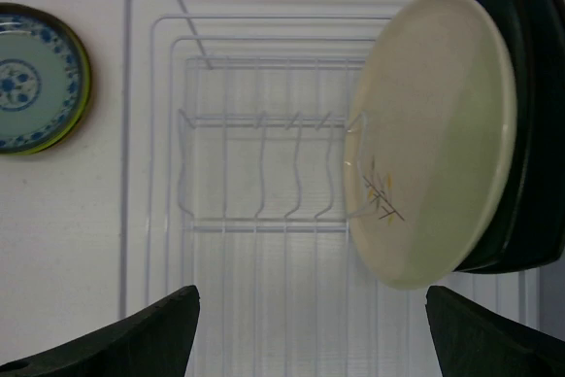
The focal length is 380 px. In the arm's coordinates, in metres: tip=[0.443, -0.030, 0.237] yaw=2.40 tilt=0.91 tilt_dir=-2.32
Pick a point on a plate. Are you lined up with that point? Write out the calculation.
Plate: pixel (430, 140)
Going straight down, the gripper lands at: (312, 274)
Offset right in the picture ≈ 0.083 m
Offset up in the picture ≈ 0.096 m
Picture right, in the arm's axes = (cos(yaw), sin(yaw)) = (cos(2.40), sin(2.40)) = (-0.737, 0.675)
Picture up, in the arm's axes = (-sin(yaw), cos(yaw)) = (-0.675, -0.737)
Move = offset right × picture right + offset up × picture up = 0.083 × (-0.737, 0.675) + 0.096 × (-0.675, -0.737) = (-0.126, -0.015) m
Goal = tip + move = (0.443, -0.030) + (-0.126, -0.015) = (0.317, -0.045) m
Distance to move = √((-0.126)² + (-0.015)²) = 0.127 m
Lined up (within 0.02 m)? 0.127 ≥ 0.02, so no
